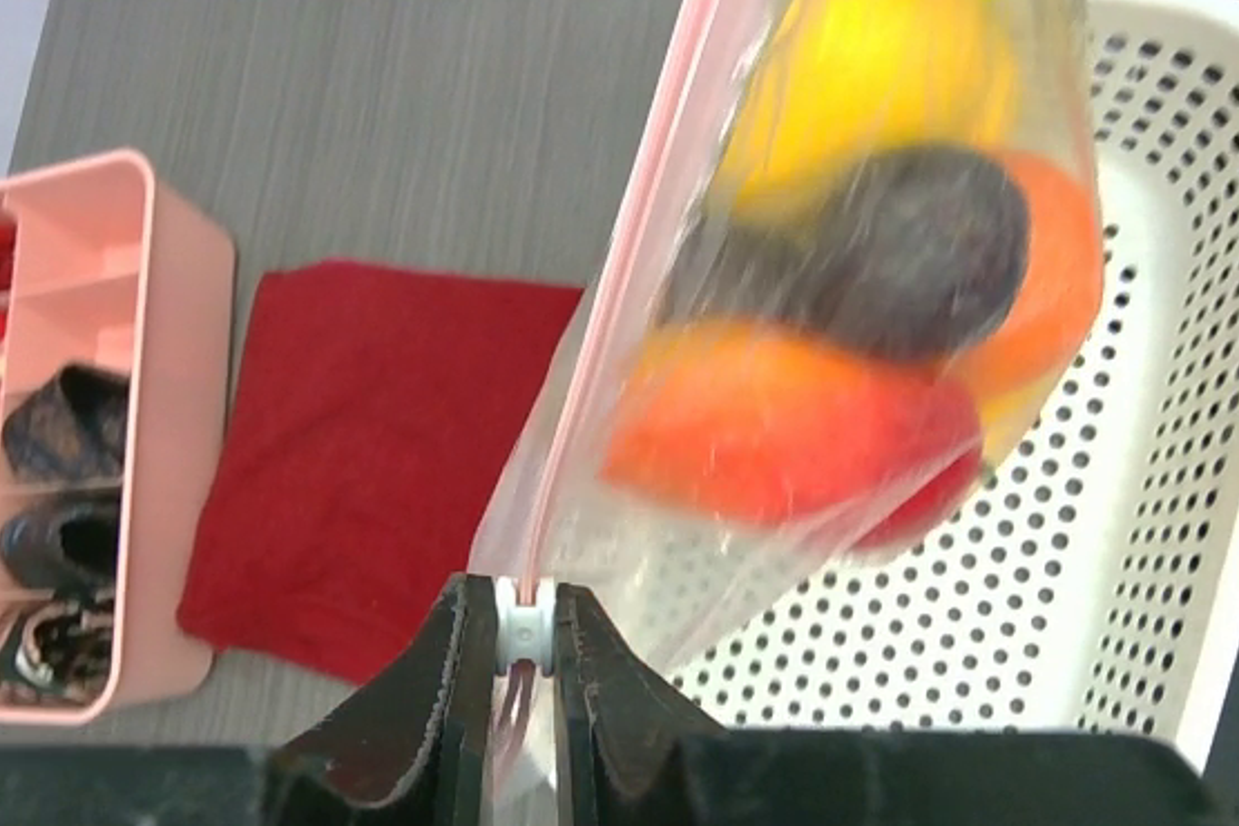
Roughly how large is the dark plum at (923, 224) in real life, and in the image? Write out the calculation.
True size ≈ 5.3 cm
Edges: (906, 360), (934, 145)
Apparent size = √((934 − 906)² + (360 − 145)²) = 217 px
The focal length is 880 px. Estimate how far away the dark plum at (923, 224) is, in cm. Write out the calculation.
Depth = focal length × true size ÷ apparent size = 880 × 5.3 ÷ 217 = 21.5 cm
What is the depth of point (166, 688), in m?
0.468
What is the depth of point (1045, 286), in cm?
21.8
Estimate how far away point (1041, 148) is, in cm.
21.7
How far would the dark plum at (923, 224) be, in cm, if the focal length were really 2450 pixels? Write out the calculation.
Depth = focal length × true size ÷ apparent size = 2450 × 5.3 ÷ 217 = 59.8 cm
